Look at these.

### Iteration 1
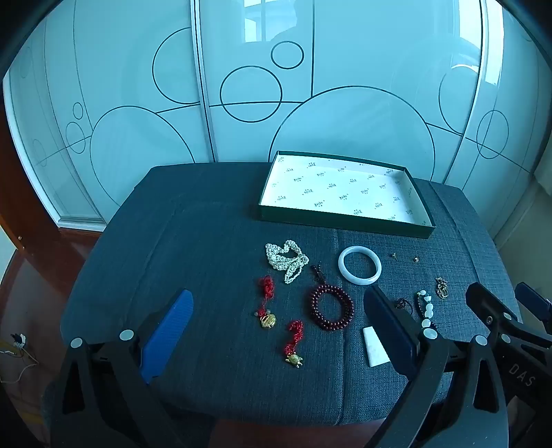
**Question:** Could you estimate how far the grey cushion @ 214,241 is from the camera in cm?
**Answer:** About 34.4 centimeters from the camera.

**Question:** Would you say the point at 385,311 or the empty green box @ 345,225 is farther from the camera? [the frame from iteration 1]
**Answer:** The empty green box @ 345,225, by depth.


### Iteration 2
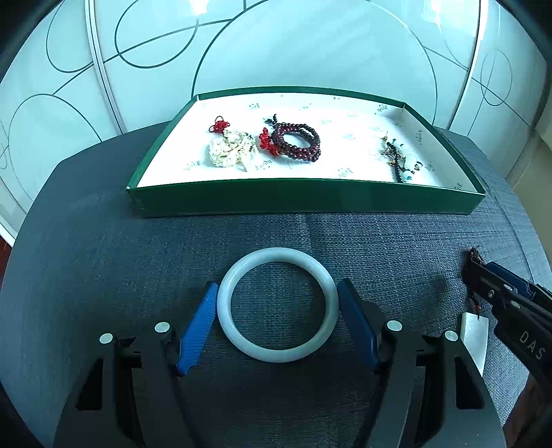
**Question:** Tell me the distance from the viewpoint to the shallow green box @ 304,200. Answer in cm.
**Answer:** The depth is 14.8 centimeters.


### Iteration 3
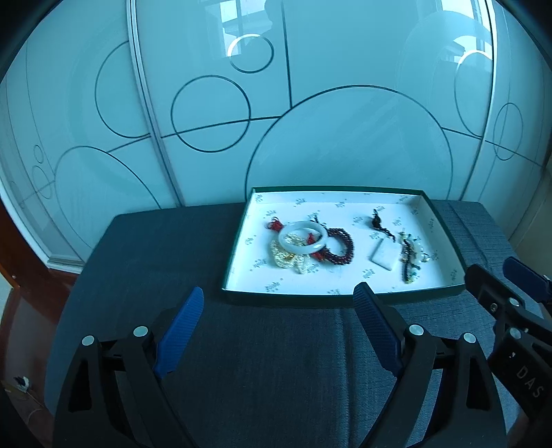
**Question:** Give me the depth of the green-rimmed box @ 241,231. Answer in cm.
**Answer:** 31.7 centimeters from the camera.

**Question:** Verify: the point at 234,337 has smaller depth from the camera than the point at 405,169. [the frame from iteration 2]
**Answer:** yes

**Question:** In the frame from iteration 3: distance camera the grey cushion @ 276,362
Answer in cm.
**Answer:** About 20.3 centimeters from the camera.

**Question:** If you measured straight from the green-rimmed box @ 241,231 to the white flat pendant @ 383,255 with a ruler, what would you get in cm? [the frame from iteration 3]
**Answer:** About 21.9 centimeters.

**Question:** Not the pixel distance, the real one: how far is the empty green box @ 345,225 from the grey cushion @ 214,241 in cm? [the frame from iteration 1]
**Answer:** It's about 22.5 centimeters.

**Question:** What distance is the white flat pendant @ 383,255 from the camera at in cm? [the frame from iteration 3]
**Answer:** The depth is 28.8 centimeters.

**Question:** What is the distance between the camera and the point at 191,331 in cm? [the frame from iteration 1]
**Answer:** 23.8 centimeters.

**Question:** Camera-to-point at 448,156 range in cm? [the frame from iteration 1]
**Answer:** Looks like 45.3 centimeters.

